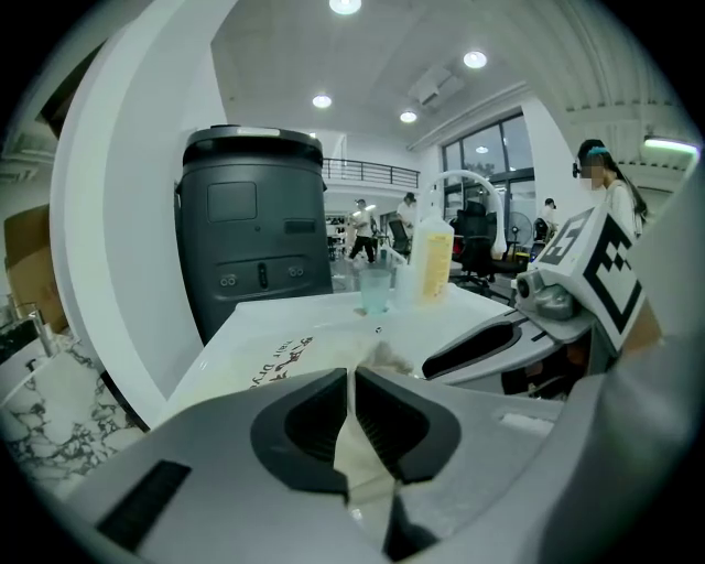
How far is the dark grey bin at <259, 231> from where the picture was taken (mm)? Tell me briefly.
I'd estimate 480mm.
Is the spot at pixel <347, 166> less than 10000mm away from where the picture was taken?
yes
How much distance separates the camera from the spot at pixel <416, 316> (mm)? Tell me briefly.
About 403mm.
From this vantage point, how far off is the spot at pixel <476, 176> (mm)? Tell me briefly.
Its depth is about 280mm.
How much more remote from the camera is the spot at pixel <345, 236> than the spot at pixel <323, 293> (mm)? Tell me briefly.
4876mm.
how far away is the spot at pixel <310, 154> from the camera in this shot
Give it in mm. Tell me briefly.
Depth: 493mm.
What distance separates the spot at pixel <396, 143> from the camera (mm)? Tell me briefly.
4877mm, roughly.
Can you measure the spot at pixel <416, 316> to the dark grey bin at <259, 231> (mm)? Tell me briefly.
529mm or so.
